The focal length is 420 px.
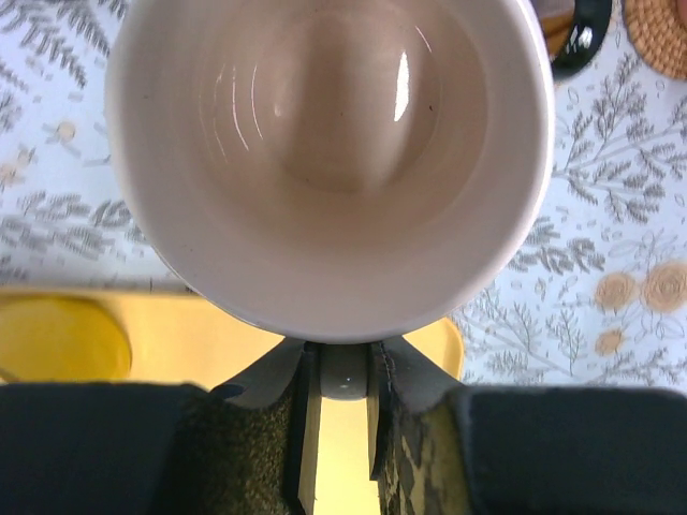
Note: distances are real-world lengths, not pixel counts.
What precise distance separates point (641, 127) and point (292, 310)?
0.891ft

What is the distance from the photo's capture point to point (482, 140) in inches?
4.13

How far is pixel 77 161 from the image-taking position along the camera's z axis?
0.230 metres

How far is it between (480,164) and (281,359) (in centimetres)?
6.7

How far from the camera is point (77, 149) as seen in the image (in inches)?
9.01

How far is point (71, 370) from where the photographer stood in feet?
0.652

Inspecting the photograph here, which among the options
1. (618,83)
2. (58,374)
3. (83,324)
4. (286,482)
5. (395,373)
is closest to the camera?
(286,482)

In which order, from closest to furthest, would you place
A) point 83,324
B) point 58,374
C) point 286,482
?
point 286,482 < point 58,374 < point 83,324

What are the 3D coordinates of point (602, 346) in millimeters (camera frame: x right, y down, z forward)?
(184, 60, 300)

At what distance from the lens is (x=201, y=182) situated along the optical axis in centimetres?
10.6

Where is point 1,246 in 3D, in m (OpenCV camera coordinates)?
(-0.198, -0.009, 0.237)

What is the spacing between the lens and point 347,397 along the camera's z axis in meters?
0.128

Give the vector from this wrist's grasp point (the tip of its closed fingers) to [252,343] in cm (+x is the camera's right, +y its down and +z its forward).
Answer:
(-5.9, 3.3, 11.8)

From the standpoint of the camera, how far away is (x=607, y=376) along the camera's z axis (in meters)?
0.307

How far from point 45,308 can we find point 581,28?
0.284 meters

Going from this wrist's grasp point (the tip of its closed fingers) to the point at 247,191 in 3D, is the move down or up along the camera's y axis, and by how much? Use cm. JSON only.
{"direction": "up", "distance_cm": 4.0}

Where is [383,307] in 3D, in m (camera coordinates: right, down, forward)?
(0.009, 0.011, 0.099)

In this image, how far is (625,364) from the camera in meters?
0.306

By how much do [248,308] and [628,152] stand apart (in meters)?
0.273

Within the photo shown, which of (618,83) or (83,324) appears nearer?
(83,324)

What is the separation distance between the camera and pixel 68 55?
21.6cm

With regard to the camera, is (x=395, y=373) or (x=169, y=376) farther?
(x=169, y=376)

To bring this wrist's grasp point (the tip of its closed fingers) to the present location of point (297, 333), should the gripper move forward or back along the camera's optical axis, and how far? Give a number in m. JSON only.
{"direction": "back", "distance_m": 0.051}

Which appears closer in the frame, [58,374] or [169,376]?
[58,374]

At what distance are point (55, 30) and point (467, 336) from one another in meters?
0.296

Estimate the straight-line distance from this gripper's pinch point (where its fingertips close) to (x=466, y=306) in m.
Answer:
0.153
